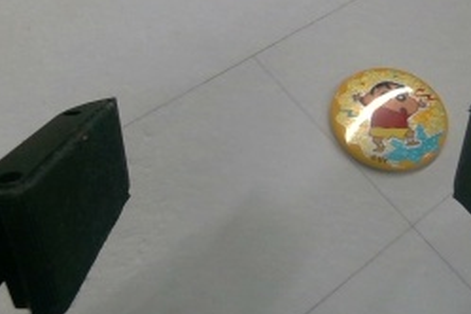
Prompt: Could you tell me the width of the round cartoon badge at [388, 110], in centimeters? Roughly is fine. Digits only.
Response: 4

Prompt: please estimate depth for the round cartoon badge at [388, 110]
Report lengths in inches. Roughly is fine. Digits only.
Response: 6

